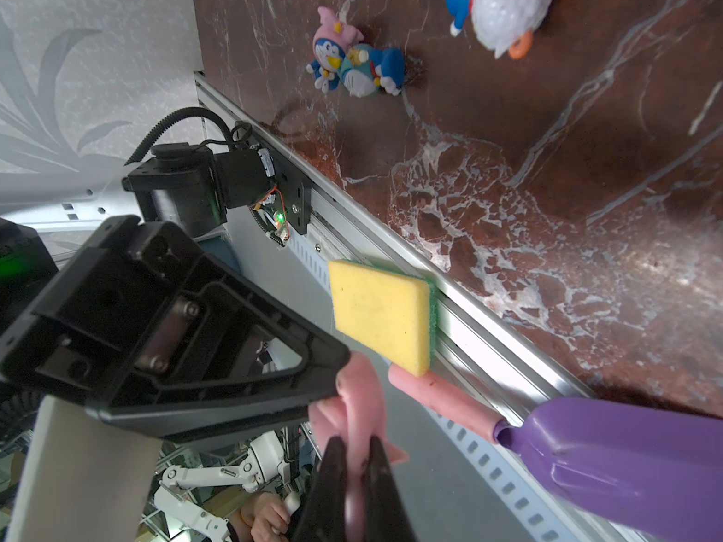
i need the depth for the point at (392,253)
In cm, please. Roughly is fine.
It's roughly 27cm from the lens.
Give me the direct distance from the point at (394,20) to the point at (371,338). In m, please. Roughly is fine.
About 0.22m.
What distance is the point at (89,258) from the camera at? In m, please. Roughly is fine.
Close to 0.11m.
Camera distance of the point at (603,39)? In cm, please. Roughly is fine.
Depth: 12cm.
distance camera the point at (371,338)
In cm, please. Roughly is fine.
The camera is 28cm from the point at (371,338).
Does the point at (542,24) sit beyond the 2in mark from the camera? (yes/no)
Yes.
